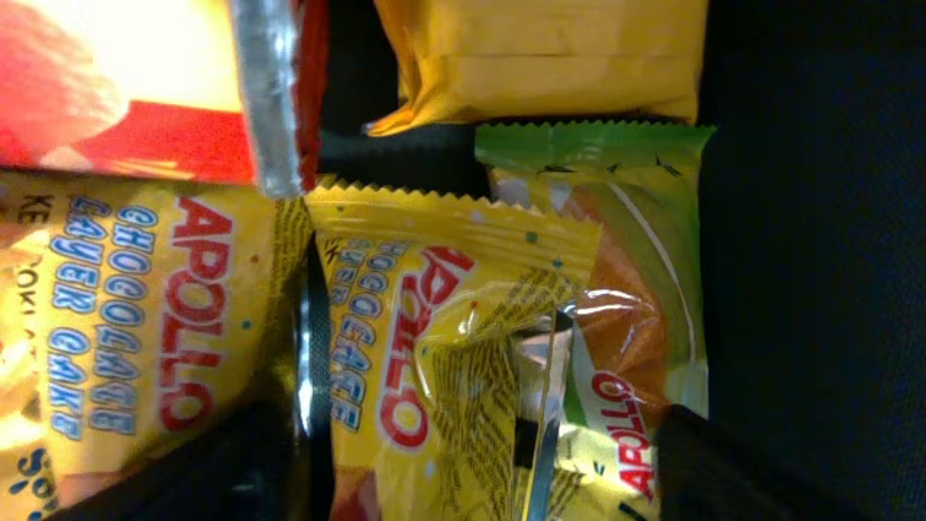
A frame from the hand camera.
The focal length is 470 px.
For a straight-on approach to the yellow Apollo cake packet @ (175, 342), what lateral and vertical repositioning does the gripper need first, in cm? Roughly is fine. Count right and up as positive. (-4, +3)
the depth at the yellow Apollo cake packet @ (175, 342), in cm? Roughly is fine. 7
